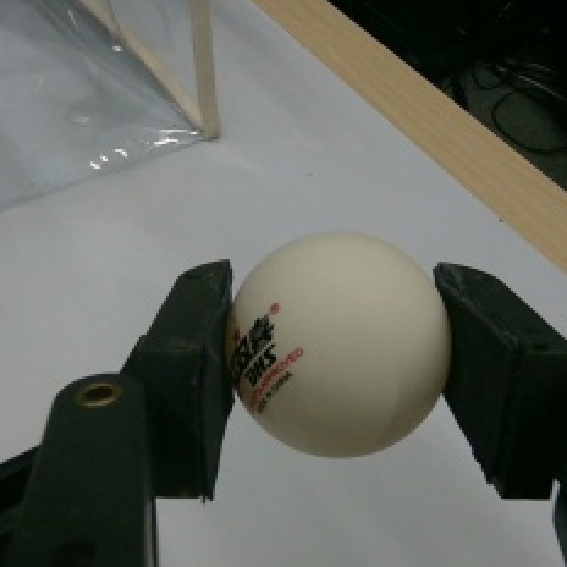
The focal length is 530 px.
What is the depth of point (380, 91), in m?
0.41
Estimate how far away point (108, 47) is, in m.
0.36
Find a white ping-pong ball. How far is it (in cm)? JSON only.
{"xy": [338, 321], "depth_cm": 7.9}
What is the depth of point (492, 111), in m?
1.56
